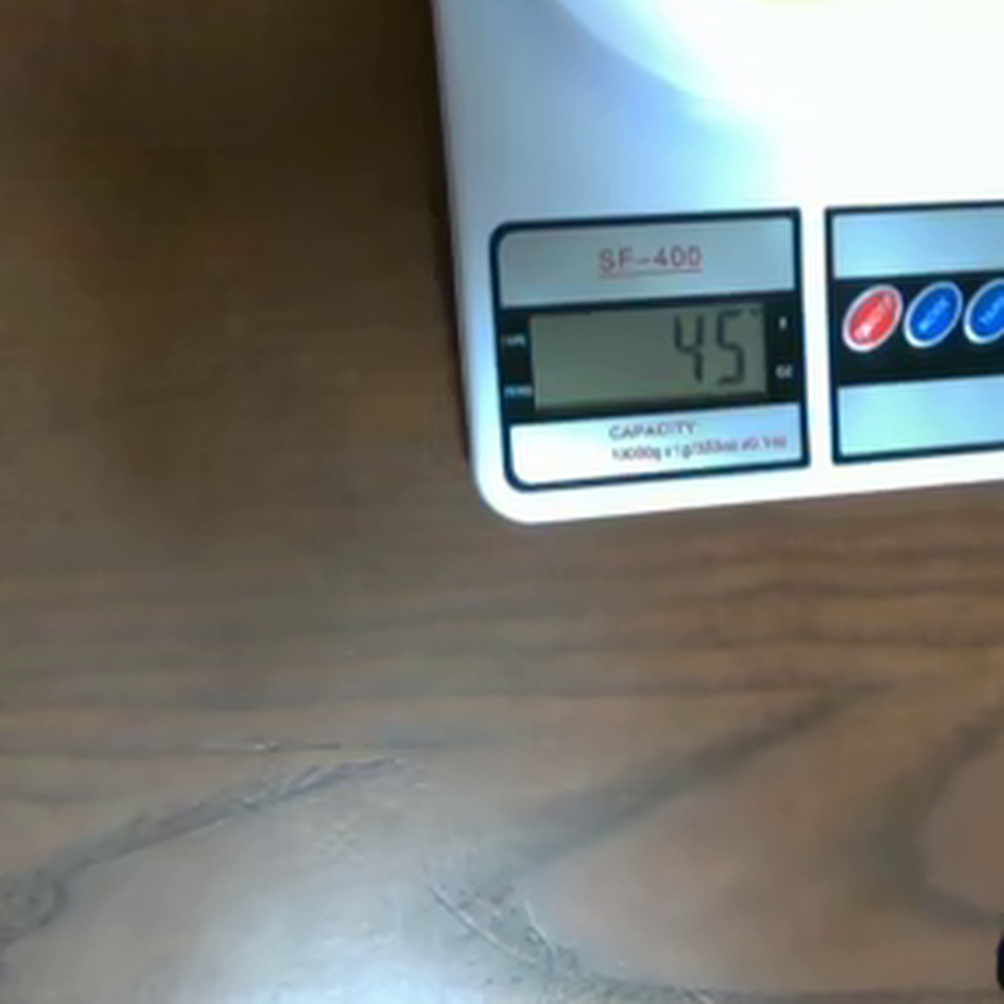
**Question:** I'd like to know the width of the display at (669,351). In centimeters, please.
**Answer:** 1.9cm

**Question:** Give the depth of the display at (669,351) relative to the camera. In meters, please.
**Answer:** 0.241m

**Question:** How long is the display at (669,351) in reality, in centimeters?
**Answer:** 5.0cm

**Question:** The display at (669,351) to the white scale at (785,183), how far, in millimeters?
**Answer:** 44mm

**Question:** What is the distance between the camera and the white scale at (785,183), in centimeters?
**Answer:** 24.1cm

